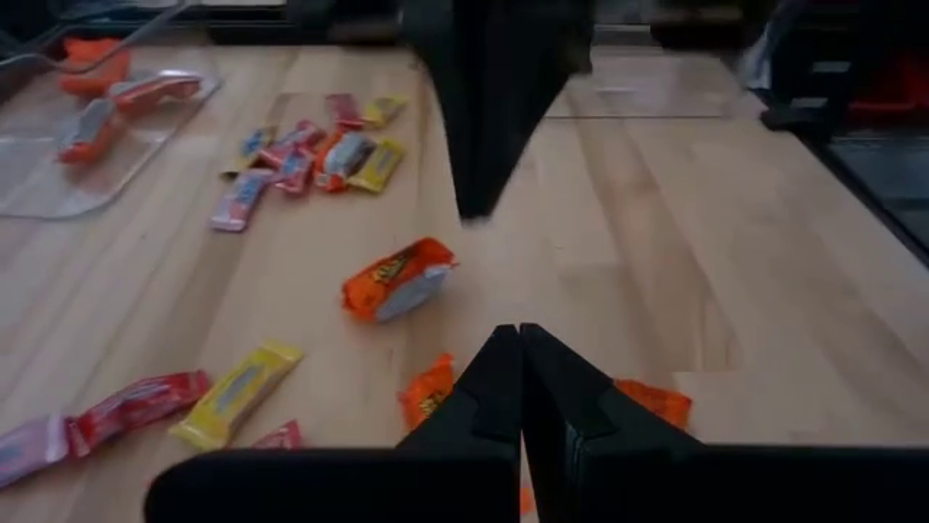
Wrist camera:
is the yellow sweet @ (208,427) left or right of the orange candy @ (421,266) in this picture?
left
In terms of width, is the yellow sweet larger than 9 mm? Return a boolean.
True
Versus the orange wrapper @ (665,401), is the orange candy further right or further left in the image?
left
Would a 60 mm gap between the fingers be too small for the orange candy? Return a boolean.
False
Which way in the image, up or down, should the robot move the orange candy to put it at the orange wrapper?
down
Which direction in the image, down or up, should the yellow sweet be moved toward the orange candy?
up
